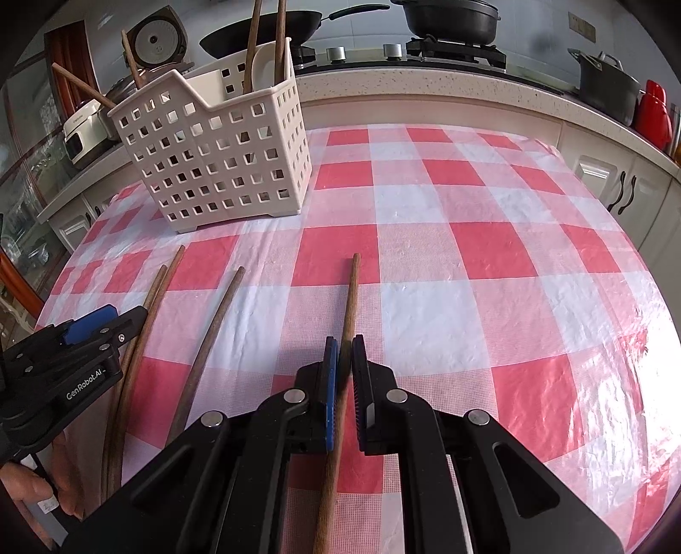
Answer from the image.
* **the spot at (279,71)/the spot at (444,395) closer to camera:** The spot at (444,395)
* **the spot at (396,480) observed depth:** 3.6 inches
* **the spot at (246,355) distance to camera:** 5.5 inches
* **viewer distance to the spot at (523,179):** 9.0 inches
* **larger camera distance the spot at (221,301) or the spot at (373,417):** The spot at (221,301)
* **the spot at (221,301) ↔ the spot at (523,179) distance:** 12.5 inches
